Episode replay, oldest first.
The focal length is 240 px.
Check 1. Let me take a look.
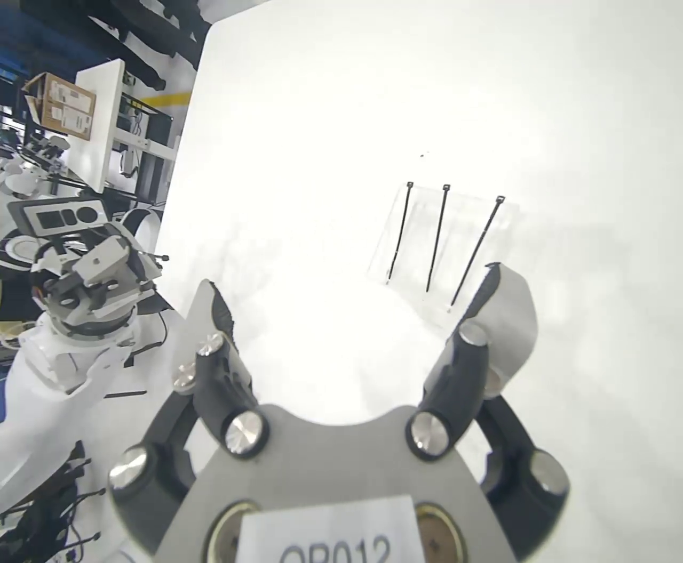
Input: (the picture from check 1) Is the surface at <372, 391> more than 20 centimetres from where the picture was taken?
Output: yes
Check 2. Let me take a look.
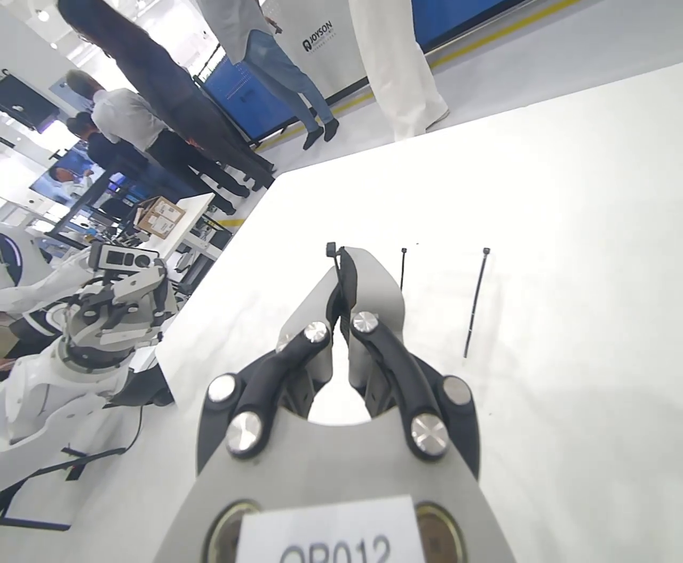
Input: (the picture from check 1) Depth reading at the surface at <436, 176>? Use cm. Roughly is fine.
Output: 24 centimetres
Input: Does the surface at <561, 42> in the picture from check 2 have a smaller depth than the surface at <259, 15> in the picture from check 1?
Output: no
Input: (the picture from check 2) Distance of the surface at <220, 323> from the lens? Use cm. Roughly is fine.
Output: 48 centimetres
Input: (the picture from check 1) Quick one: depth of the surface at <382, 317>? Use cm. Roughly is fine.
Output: 26 centimetres
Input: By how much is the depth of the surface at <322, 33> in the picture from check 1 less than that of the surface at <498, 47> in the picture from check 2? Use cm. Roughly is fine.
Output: 110 centimetres
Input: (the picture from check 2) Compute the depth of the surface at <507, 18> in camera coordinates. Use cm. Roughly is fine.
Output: 150 centimetres
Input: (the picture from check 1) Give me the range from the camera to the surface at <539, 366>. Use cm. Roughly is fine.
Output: 19 centimetres
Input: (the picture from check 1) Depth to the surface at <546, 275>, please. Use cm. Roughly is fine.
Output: 19 centimetres
